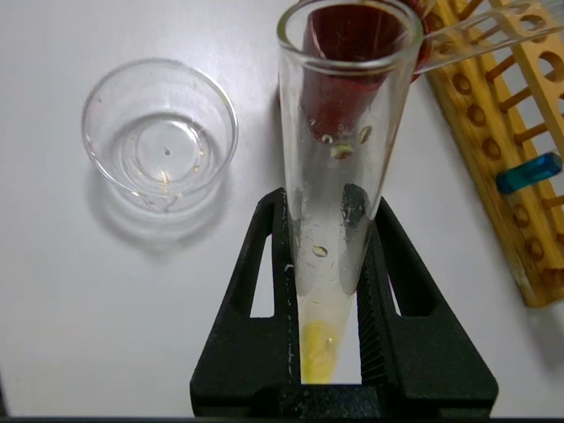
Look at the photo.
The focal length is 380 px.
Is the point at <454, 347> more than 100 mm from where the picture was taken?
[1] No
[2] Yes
[1]
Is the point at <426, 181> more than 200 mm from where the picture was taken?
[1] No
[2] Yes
[2]
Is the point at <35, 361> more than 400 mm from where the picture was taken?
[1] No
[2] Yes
[1]
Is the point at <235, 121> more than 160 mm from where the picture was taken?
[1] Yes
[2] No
[1]
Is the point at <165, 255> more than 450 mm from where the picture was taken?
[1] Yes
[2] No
[2]
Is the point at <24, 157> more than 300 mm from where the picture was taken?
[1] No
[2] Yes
[1]
